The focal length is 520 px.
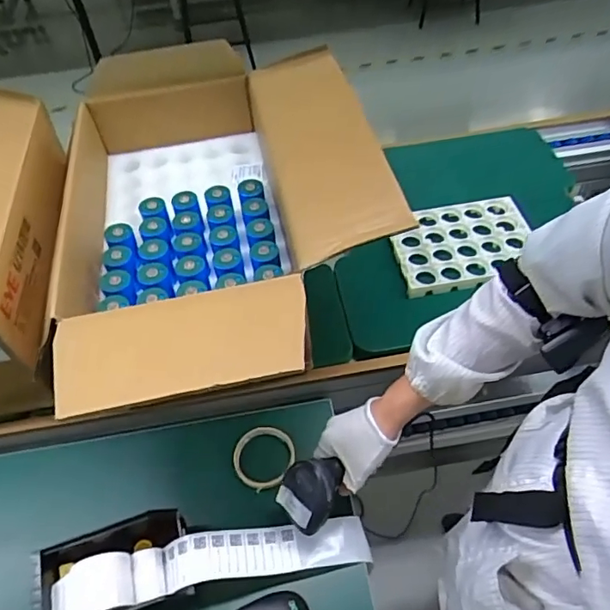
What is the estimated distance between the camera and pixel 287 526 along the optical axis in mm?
676

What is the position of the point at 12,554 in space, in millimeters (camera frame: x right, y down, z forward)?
(-414, 353, 739)

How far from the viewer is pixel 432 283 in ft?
2.805

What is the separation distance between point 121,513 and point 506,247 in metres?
0.737

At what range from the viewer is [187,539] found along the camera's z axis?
2.101 ft

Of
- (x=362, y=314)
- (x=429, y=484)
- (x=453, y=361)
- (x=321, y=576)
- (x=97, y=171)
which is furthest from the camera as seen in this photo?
(x=429, y=484)

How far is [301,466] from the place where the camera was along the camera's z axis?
628 millimetres

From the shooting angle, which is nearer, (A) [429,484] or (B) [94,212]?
(B) [94,212]

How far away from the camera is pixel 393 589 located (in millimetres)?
1317

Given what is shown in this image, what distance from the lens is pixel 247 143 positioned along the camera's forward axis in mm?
980

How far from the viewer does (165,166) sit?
963 mm

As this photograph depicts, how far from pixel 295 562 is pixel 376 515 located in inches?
30.74

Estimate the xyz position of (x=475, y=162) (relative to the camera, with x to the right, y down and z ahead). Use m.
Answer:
(0.358, -0.299, 1.097)

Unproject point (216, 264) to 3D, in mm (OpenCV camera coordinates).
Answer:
(-119, -55, 704)

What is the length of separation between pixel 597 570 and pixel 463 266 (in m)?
0.574

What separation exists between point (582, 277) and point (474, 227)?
0.479 metres

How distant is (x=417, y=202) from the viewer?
42.27 inches

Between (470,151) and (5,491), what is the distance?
104.3 cm

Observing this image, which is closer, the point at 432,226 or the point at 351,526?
the point at 351,526

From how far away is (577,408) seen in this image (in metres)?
0.439

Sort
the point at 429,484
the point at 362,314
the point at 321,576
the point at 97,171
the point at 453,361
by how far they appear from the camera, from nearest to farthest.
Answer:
the point at 453,361 < the point at 321,576 < the point at 362,314 < the point at 97,171 < the point at 429,484

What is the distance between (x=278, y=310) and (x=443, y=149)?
66.6 cm

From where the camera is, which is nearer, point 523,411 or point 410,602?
point 523,411
